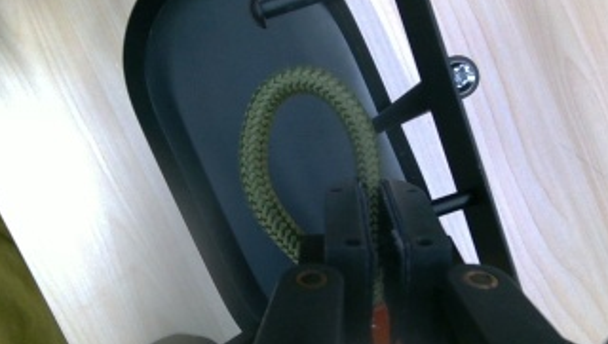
**Checking: how far is point (189, 221) from point (94, 183)?
A: 14.6 cm
B: 7.3 cm
C: 29.1 cm**
B

**Judging from the image, how far is point (221, 333) from point (67, 149)?
A: 77.2 cm
B: 36.5 cm
C: 17.2 cm**
C

**Estimate the distance between the camera and point (67, 149).
A: 30.5 cm
B: 53.8 cm**
A

**What's farther from the viewpoint: point (399, 331) or point (221, 333)?
A: point (221, 333)
B: point (399, 331)**
A

**How far is point (399, 331) from point (116, 109)?
A: 3.6 cm
B: 14.1 cm
C: 7.1 cm
D: 27.9 cm**
D

**Compute the depth of point (94, 183) in camera coordinates.
A: 20.6 cm
B: 30.6 cm
C: 13.8 cm
D: 9.3 cm**
B

